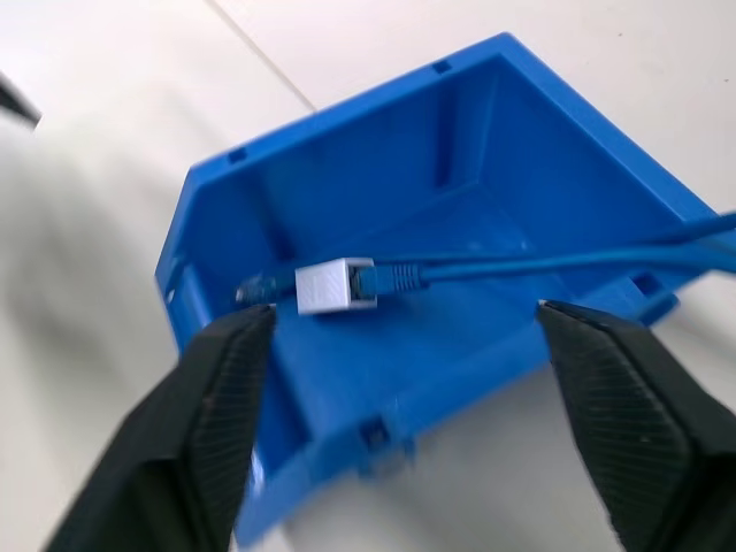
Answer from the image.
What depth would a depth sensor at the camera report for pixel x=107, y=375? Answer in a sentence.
In this image, the depth of pixel x=107, y=375 is roughly 225 mm.
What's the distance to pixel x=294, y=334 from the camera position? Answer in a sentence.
From the lens, pixel x=294, y=334 is about 209 mm away.
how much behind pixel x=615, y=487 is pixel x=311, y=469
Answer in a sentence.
Along the viewing axis, pixel x=311, y=469 lies beyond pixel x=615, y=487 by 46 mm.
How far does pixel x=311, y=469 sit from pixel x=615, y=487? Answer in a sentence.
As the crow flies, pixel x=615, y=487 to pixel x=311, y=469 is 73 mm.
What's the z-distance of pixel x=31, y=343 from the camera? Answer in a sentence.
The depth at pixel x=31, y=343 is 238 mm.
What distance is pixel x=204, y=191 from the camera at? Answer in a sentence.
The depth at pixel x=204, y=191 is 168 mm.
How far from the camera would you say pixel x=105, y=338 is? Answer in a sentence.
From the lens, pixel x=105, y=338 is about 235 mm away.
